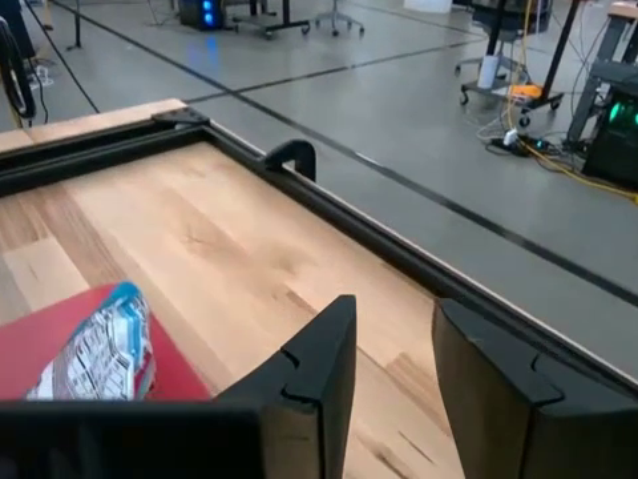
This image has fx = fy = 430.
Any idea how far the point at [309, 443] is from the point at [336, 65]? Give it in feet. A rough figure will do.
14 feet
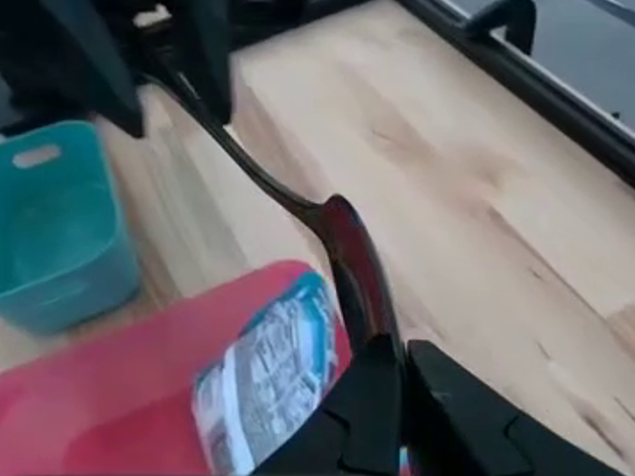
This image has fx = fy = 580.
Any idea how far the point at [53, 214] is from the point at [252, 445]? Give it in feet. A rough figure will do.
1 foot
